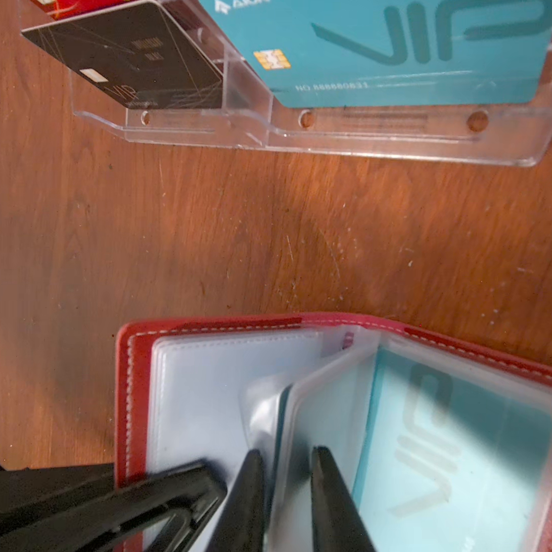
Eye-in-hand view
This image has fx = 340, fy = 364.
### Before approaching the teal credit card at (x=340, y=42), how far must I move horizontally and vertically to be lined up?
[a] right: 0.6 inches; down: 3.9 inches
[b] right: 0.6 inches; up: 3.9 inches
b

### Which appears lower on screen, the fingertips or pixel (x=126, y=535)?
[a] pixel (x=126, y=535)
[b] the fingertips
a

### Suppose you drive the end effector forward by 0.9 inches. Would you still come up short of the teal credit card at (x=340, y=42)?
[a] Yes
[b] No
a

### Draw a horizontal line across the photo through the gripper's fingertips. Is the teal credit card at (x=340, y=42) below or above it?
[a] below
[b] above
b

